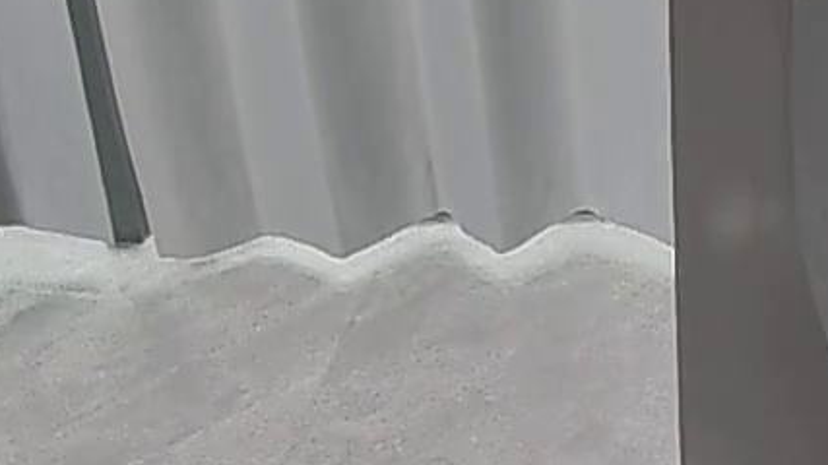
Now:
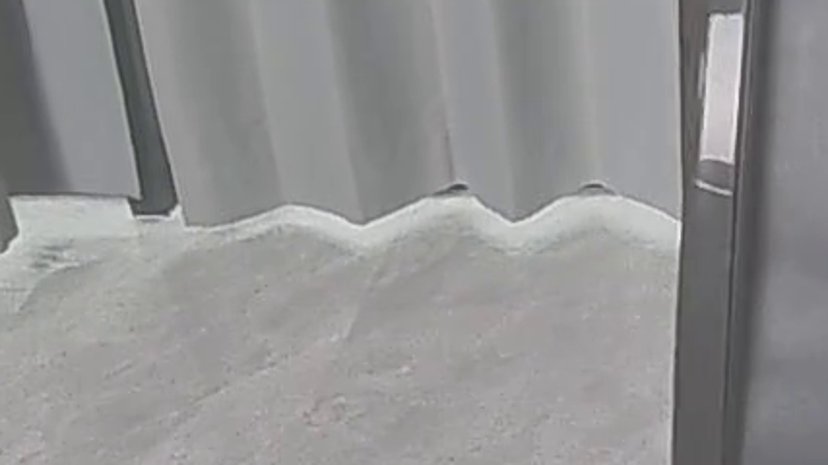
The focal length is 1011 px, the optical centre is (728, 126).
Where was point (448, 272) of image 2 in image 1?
[432, 306]
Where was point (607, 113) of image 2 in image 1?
[597, 137]
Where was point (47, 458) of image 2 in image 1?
out of view
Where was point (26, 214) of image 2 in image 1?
out of view
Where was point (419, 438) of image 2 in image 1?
out of view
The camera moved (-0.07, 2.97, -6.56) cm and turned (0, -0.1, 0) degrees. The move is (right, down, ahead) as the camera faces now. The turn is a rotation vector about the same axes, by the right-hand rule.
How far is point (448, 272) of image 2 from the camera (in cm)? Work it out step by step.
Match in image 1: (432, 306)
Lens distortion: too large to triangulate
Depth by eye ≈ 122.9 cm
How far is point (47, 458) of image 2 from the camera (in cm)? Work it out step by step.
Match in image 1: out of view, so can't triangulate
Depth by eye ≈ 86.6 cm
